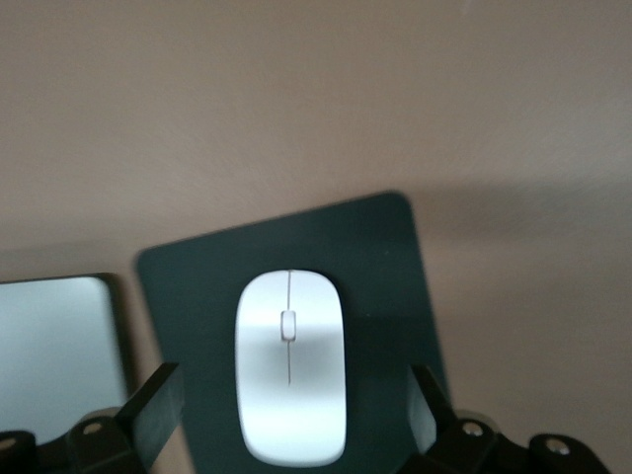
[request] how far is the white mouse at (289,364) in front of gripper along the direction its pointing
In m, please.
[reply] 0.035 m in the pointing direction.
